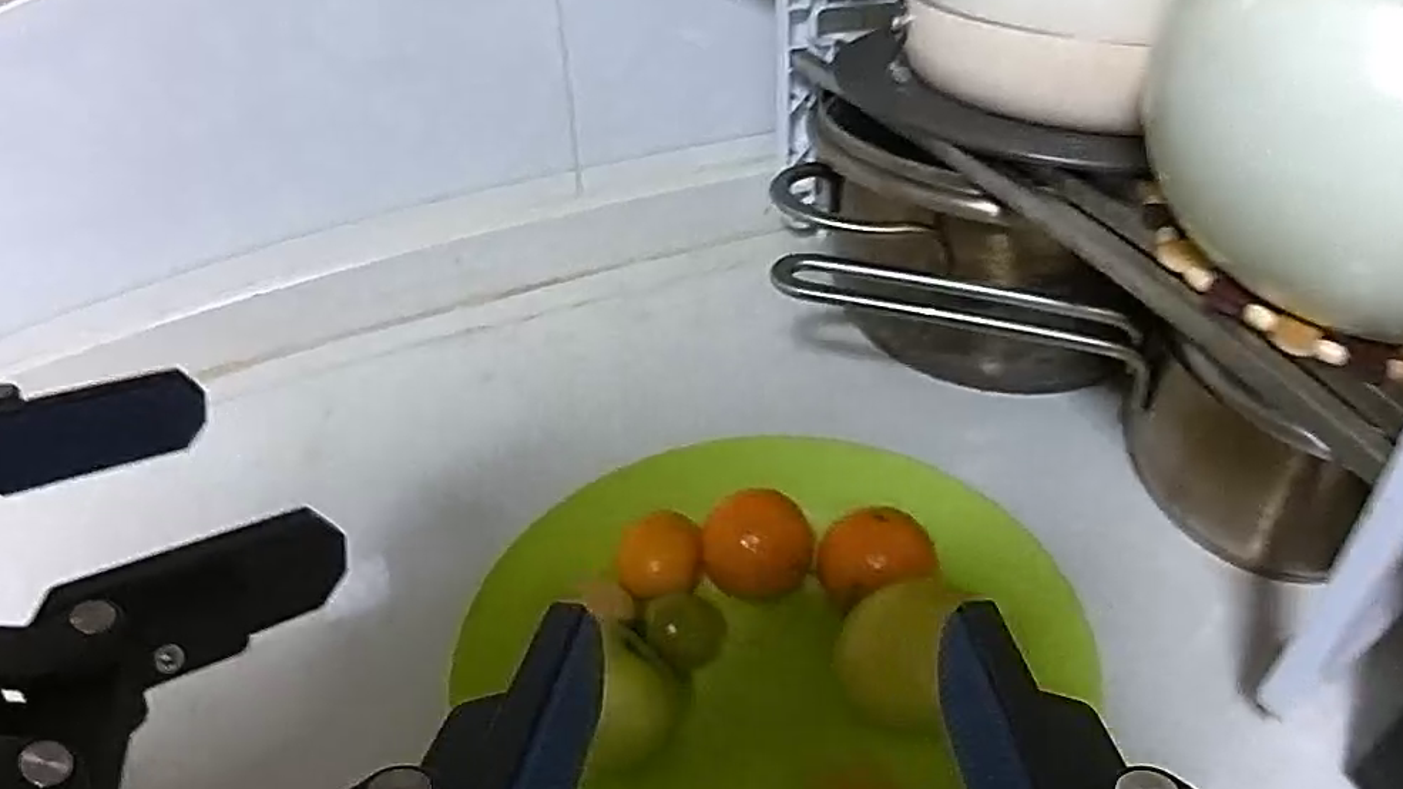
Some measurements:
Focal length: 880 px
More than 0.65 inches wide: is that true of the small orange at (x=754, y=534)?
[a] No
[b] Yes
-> [b]
